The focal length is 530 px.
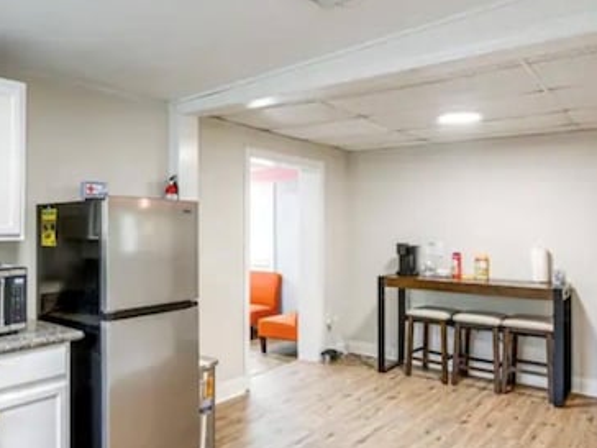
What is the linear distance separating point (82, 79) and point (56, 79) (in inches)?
6.2

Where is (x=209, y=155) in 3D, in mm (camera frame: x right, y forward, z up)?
(-726, 4195, 553)

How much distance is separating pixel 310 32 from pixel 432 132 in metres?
2.52

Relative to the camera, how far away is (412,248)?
5456 millimetres

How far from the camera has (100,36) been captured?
2.54 metres

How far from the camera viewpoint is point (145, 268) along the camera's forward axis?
2.71m

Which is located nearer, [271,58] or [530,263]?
[271,58]

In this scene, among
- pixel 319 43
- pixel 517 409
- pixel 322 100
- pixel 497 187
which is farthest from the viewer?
pixel 497 187

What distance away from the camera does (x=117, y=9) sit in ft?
7.31

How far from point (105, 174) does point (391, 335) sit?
140 inches

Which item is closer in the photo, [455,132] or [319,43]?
[319,43]

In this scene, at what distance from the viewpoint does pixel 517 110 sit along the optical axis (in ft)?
13.1

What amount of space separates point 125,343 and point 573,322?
12.8 ft

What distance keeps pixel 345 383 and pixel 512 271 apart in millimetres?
1868

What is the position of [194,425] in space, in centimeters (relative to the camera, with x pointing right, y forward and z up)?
(-60, 297, -115)

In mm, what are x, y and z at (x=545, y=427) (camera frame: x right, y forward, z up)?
(1744, 3922, -1450)

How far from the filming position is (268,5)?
225cm

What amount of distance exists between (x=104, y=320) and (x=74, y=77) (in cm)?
158

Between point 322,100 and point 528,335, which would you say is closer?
point 322,100

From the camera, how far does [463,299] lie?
529 centimetres

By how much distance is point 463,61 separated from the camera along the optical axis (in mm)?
2508

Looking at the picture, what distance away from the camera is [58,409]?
2431 millimetres

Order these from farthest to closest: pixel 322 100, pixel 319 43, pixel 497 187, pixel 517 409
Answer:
1. pixel 497 187
2. pixel 517 409
3. pixel 322 100
4. pixel 319 43
